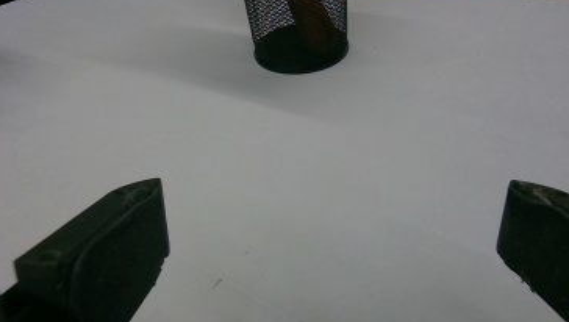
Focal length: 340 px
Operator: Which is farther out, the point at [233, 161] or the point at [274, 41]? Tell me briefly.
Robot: The point at [274, 41], I'd say.
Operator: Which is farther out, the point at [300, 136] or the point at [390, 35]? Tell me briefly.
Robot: The point at [390, 35], I'd say.
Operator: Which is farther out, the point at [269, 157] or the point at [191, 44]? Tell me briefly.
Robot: The point at [191, 44], I'd say.
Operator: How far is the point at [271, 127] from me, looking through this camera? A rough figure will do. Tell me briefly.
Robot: About 23 cm.
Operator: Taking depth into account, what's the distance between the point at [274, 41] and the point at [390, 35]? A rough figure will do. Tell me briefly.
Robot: Best guess: 11 cm.
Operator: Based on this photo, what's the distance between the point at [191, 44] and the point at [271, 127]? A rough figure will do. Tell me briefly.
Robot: approx 16 cm
